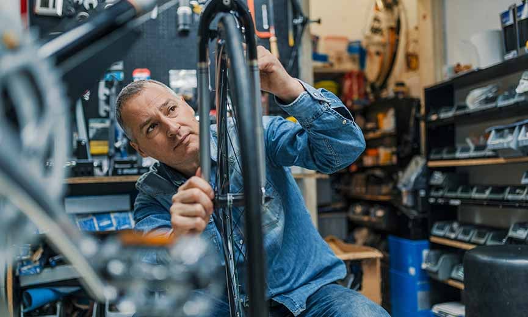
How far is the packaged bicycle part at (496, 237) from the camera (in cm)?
282.8
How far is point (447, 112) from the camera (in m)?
3.33
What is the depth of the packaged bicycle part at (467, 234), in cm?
310.4
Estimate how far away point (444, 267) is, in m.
3.24
